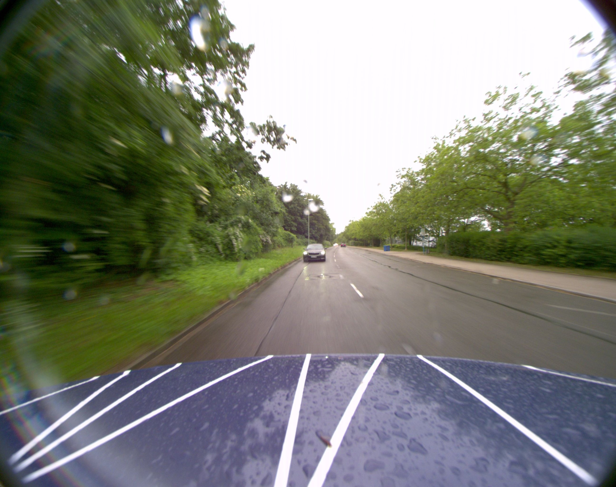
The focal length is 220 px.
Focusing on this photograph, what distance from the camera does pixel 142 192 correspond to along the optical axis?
484cm

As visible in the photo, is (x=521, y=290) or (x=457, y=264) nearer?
(x=521, y=290)

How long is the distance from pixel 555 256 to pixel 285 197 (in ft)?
151

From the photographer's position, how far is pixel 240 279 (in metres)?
8.42

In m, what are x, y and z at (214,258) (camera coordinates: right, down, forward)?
(-4.91, 0.67, 11.23)

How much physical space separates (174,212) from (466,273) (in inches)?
586

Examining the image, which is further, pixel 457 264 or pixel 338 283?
pixel 457 264

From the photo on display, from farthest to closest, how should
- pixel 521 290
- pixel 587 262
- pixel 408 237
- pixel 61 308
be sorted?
pixel 408 237 → pixel 587 262 → pixel 521 290 → pixel 61 308

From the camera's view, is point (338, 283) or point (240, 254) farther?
point (240, 254)

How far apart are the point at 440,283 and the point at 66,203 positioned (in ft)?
38.5

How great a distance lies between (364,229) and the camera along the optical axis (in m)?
68.5

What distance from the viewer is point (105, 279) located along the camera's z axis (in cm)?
550

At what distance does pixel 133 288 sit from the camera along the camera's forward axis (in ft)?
18.5

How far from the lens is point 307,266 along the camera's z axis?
1544 centimetres

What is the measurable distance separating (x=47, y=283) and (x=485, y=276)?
1578 centimetres

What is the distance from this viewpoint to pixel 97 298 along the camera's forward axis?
474cm

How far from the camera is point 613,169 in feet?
32.7

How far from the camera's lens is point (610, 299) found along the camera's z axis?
6.70 m

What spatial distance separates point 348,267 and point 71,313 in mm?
12597

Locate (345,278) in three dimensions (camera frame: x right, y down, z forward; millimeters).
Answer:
(1726, 1526, 10241)

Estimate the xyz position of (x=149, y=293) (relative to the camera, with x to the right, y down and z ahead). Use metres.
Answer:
(-4.11, 1.23, 5.57)

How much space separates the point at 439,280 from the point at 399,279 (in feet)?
6.06

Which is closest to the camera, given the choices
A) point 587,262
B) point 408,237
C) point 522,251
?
point 587,262
